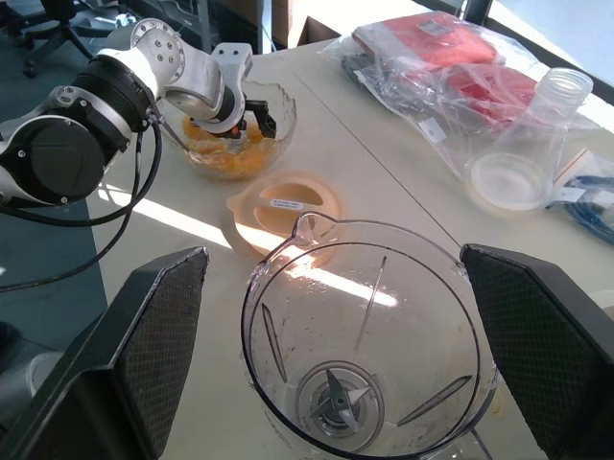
Which has the larger depth value, pixel (151, 22) or pixel (555, 207)?
Pixel (555, 207)
How far into the scene is pixel (554, 367), counting from the camera? Spell it out.
Seven centimetres
Let me know the depth of pixel (67, 97). Spell it out.
Twenty-seven centimetres
Estimate how far from the lens pixel (352, 36) is. Spell it out.
Seventy centimetres
Quick one: depth of pixel (229, 129)? Spell it out.
Forty-five centimetres
What's the distance between pixel (516, 223) and pixel (151, 22)? Spell it out.
Forty-five centimetres
What is the direct line distance between pixel (67, 97) and pixel (555, 207)? Spell it out.
Fifty-five centimetres
